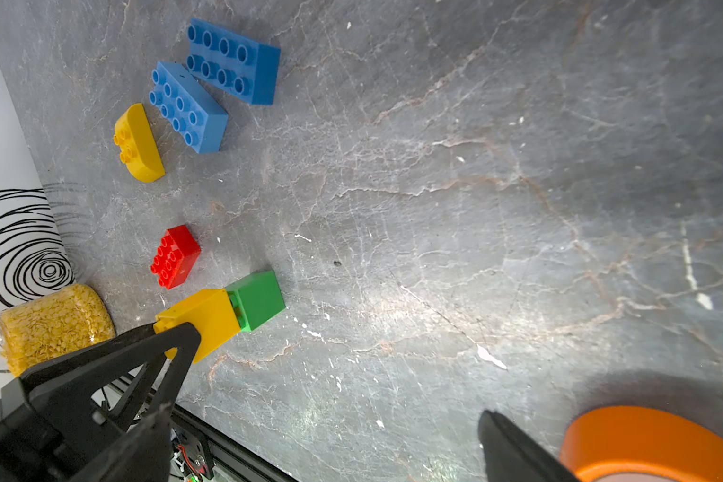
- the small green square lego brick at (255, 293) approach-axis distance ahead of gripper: 13.8 centimetres
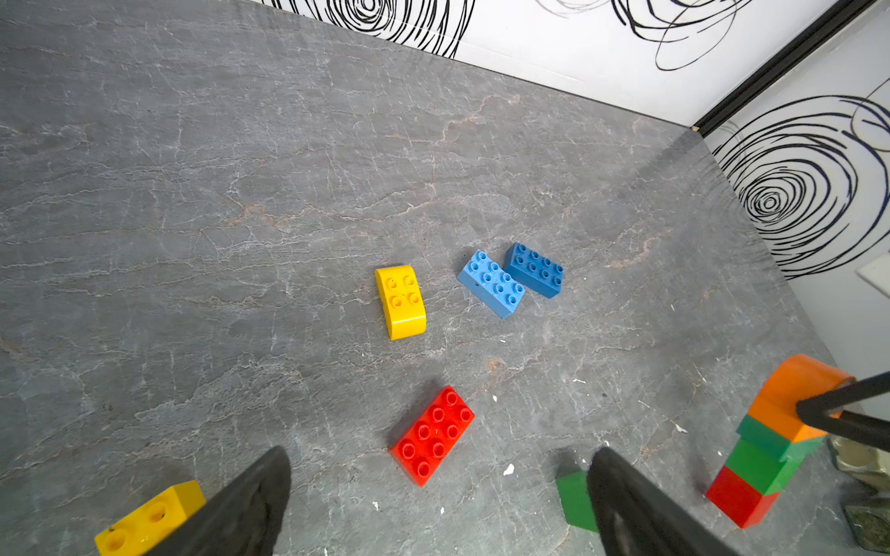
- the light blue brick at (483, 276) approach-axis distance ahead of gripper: 21.2 centimetres
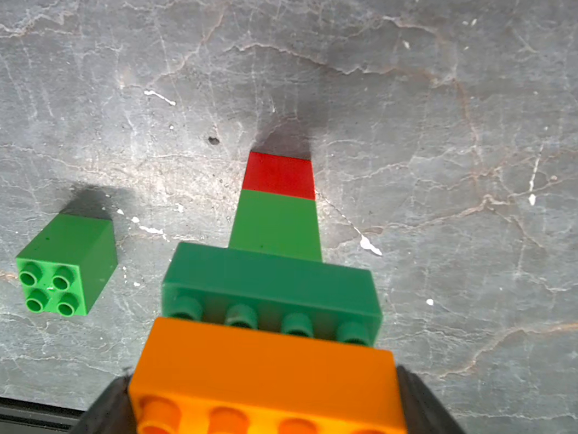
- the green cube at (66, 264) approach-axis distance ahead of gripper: 8.0 centimetres
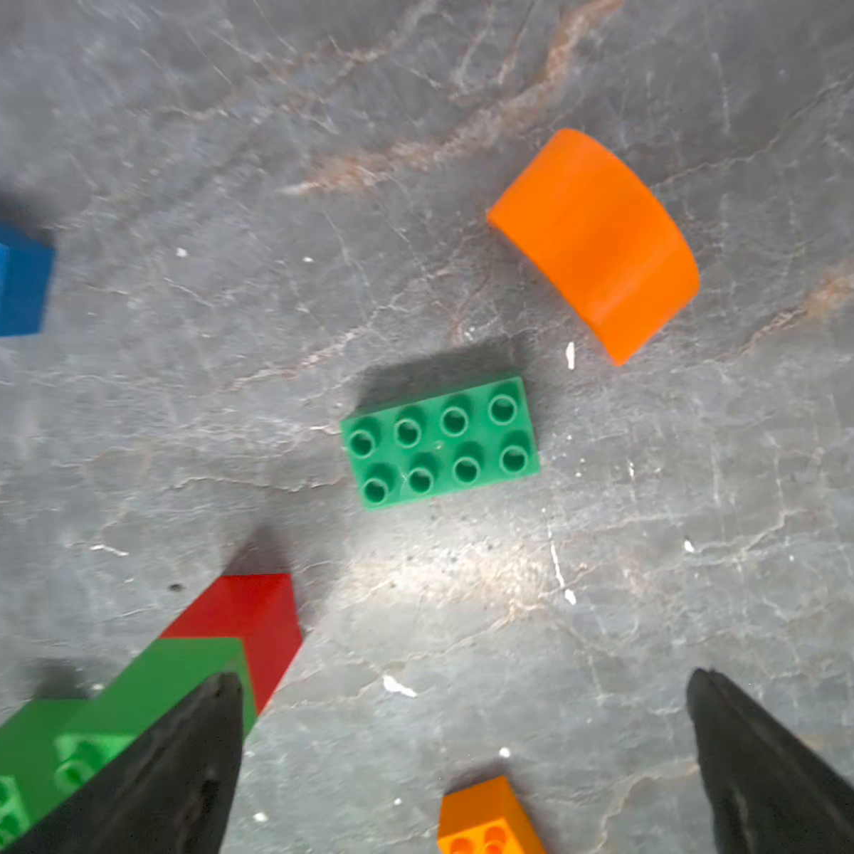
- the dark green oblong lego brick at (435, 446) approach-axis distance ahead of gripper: 8.0 centimetres
